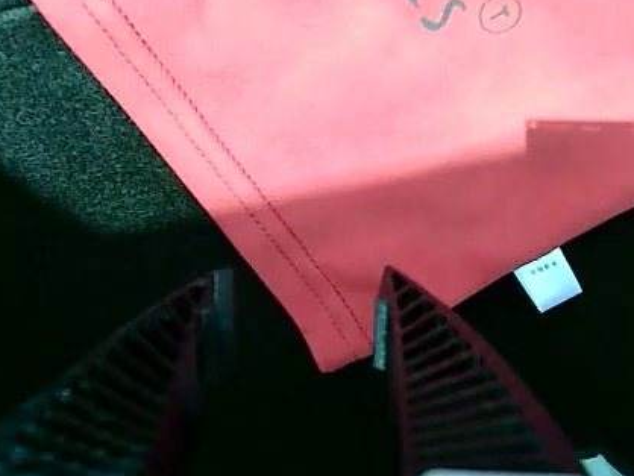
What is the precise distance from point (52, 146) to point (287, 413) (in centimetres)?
11.9

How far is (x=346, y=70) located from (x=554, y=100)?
0.059 meters

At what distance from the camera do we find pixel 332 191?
0.651 feet

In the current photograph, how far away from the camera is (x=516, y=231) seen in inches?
8.42

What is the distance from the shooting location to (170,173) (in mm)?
197

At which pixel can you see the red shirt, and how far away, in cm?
[428,73], 18.9 cm

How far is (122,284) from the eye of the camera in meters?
0.213

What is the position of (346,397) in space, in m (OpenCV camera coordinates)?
(0.010, 0.055, 0.241)

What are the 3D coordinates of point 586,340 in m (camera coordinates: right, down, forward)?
(0.092, 0.035, 0.243)

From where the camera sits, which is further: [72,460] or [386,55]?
[386,55]

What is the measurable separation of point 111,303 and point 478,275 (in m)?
0.116

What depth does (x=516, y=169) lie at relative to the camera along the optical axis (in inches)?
7.95

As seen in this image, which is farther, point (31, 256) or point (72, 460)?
point (31, 256)

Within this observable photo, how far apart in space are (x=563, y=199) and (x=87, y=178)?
0.141m

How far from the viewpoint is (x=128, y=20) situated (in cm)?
17.6

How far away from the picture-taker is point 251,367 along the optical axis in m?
0.233

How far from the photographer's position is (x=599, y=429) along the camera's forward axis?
0.264 m
